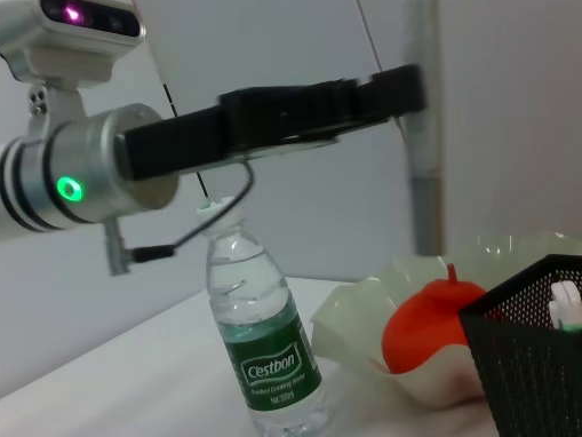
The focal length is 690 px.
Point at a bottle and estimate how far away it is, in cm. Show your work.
Position in the image: (253, 304)
Opposite edges: (224, 340), (298, 313)
Size in the image = √((298 − 224)² + (340 − 313)²) = 79 px
Physical size ≈ 5.7 cm
Distance = focal length × physical size / size in the image = 690 × 5.7 / 79 = 49.8 cm
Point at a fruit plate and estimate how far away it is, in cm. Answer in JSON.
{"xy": [349, 322], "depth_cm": 57.3}
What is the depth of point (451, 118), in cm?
59.8
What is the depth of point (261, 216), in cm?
90.7
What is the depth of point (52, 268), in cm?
89.4
